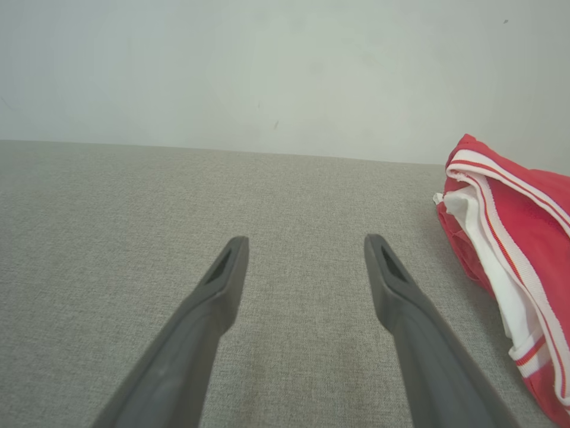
1. Please tell me the depth of the spot at (371, 82) as seen from the camera. Answer in inches. Number only.
19.6
2. Identify whichever of the spot at (335, 47) and the spot at (400, 157) lies farther from the camera.
spot at (400, 157)
3. Identify whichever of the garment seen at (566, 268) and the spot at (415, 179) lies farther from the camera.
spot at (415, 179)
4. How far do you reckon the spot at (371, 82) is from the garment seen at (566, 268)? Answer in inches. Number only.
16.9
5. Checking: how far is the spot at (522, 321) from my camera right now? Answer in inches. Number only.
6.0
6. what's the real distance the spot at (305, 192) to the spot at (335, 47)
Answer in inches. Number only.
12.4
7. What's the depth to the spot at (305, 192)? Answer in inches. Number only.
12.1
8. Camera distance of the spot at (104, 75)? Answer in inches. Number only.
22.2
